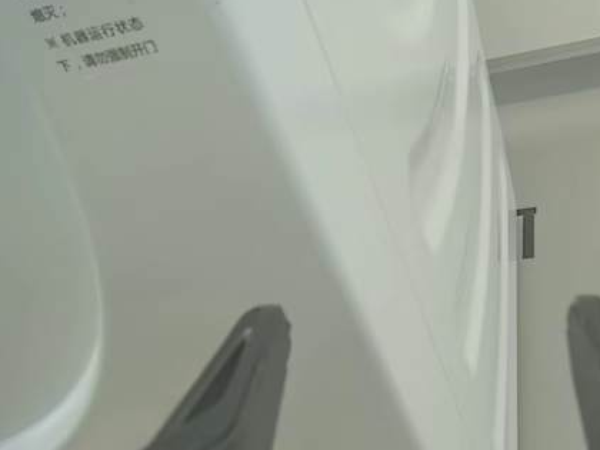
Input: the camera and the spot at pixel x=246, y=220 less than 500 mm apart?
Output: Yes
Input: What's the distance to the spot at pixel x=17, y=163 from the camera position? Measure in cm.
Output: Roughly 24.7 cm.
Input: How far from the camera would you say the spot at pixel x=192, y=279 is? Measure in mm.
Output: The spot at pixel x=192, y=279 sits about 241 mm away.
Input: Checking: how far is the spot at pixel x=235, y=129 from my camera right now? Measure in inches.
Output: Around 7.8 in.
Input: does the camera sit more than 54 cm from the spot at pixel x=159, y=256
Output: No
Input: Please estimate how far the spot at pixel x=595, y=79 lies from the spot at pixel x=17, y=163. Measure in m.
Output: 0.780 m
